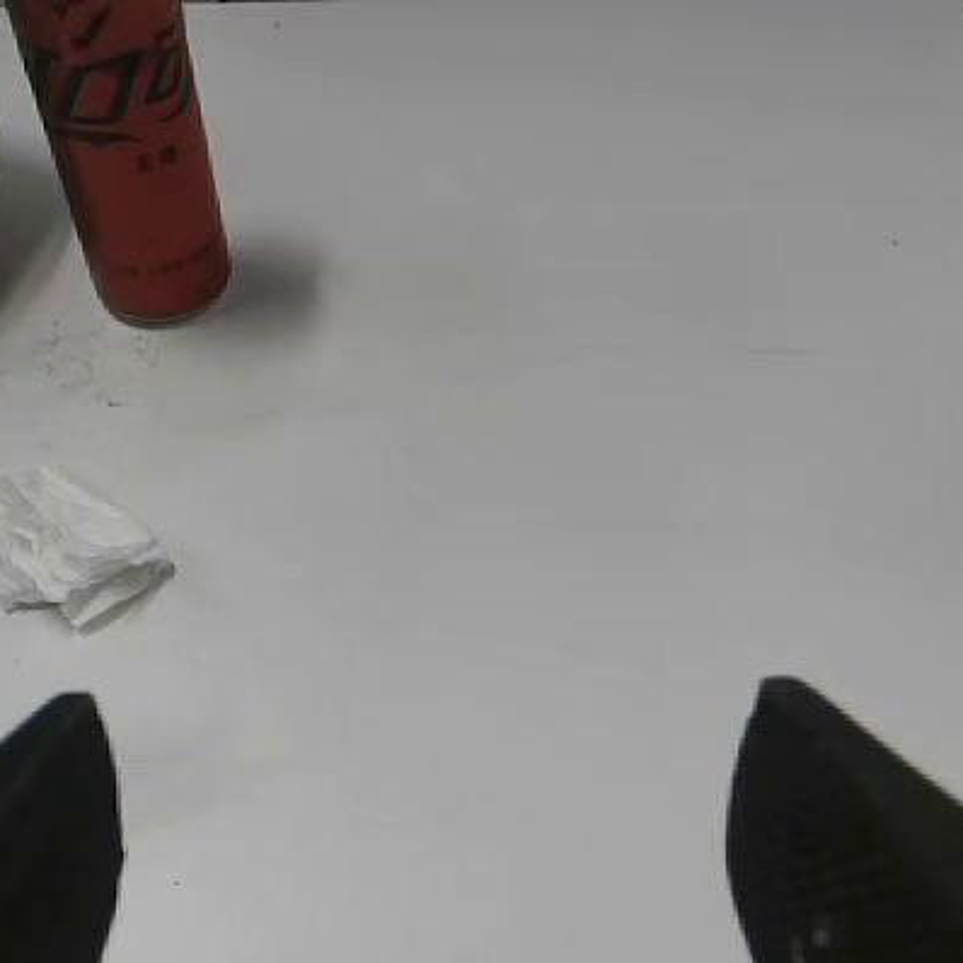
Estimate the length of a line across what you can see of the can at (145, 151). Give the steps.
True span ≈ 5.2 cm
Opposite edges: (57, 168), (207, 140)
Span in pixels = √((207 − 57)² + (168 − 140)²) = 153 px
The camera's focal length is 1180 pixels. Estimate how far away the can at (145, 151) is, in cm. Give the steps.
Distance from the camera = focal length × true span ÷ span in pixels = 1180 × 5.2 ÷ 153 = 40.1 cm
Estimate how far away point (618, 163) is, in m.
0.512
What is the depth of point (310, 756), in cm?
34.1
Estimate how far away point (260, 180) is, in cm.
51.0
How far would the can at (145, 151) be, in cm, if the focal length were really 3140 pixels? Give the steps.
Distance from the camera = focal length × true span ÷ span in pixels = 3140 × 5.2 ÷ 153 = 106.7 cm
